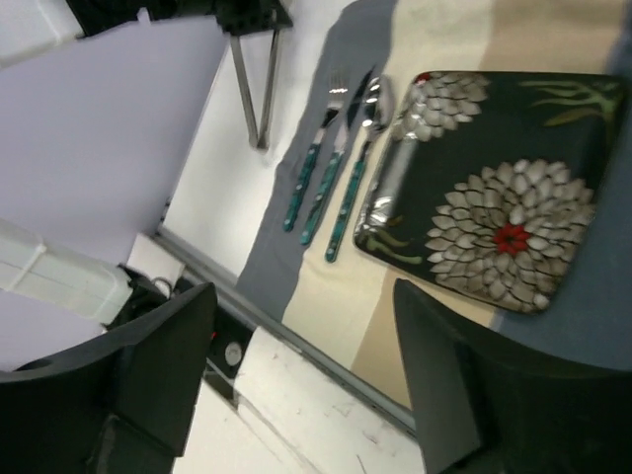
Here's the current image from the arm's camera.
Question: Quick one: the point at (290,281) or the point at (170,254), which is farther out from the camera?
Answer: the point at (170,254)

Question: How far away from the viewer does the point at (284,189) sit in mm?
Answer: ~502 mm

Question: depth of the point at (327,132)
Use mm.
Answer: ~482 mm

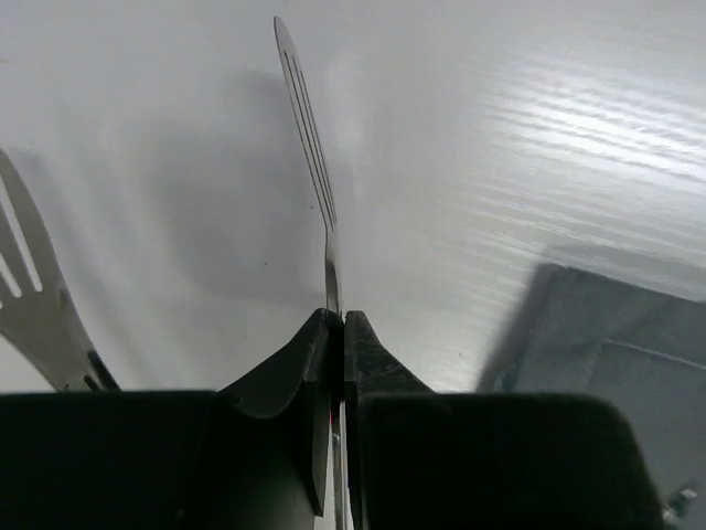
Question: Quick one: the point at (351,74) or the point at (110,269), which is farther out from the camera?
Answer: the point at (110,269)

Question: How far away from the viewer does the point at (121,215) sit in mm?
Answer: ~181 mm

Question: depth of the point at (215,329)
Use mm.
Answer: ~185 mm

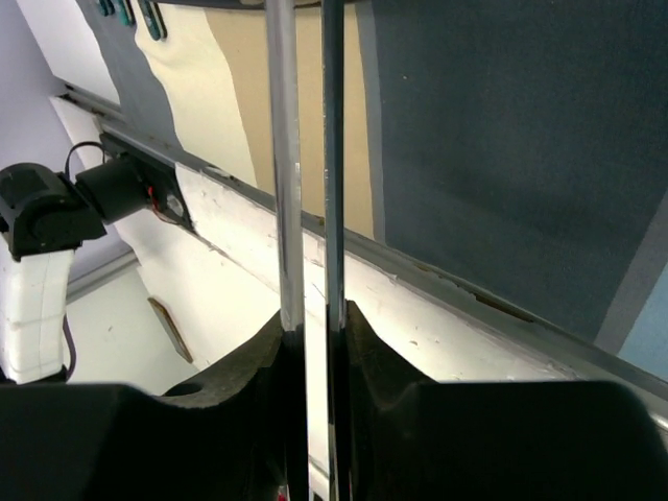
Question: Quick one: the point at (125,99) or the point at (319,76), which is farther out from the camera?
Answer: the point at (125,99)

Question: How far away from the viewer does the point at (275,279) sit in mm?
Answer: ~367 mm

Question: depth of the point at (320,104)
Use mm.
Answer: ~195 mm

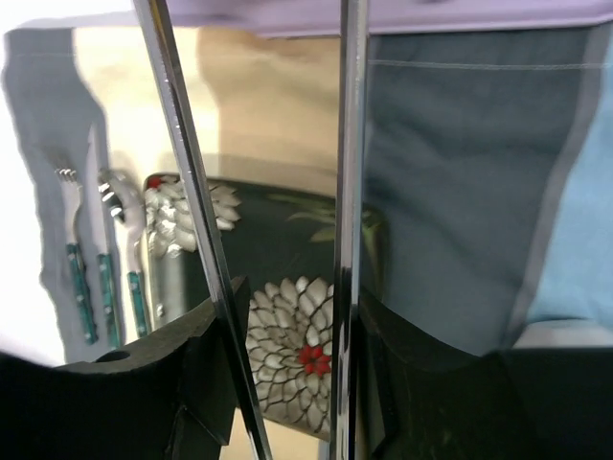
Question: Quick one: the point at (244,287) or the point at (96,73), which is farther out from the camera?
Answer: the point at (96,73)

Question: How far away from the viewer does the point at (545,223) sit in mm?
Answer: ~206 mm

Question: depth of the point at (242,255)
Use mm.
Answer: ~288 mm

